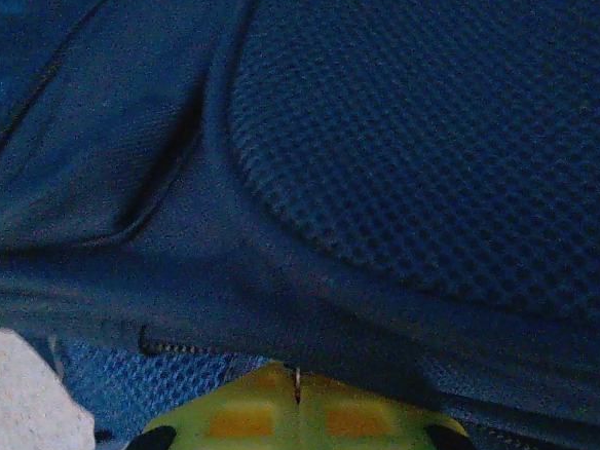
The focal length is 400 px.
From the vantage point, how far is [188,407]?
68 mm

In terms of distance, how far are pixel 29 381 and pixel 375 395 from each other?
1.156 feet

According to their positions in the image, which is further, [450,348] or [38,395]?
[38,395]

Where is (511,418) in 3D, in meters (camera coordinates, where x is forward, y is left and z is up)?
(0.069, -0.037, -0.034)

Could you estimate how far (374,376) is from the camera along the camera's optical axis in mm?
72

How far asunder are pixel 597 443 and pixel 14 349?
0.396 metres

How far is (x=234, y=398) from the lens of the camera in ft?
0.234

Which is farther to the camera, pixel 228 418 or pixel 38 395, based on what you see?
pixel 38 395

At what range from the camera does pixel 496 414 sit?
69 millimetres

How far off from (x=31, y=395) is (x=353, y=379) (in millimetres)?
348

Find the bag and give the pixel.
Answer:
(425,138)

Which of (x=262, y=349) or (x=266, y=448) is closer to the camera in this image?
(x=266, y=448)

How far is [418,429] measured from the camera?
0.061m

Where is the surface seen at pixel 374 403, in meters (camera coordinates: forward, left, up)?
(0.070, -0.013, -0.031)

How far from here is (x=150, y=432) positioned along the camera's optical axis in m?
0.061

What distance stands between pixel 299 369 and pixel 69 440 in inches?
11.95

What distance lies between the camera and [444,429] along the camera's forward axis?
61 millimetres

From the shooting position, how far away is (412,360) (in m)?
0.069
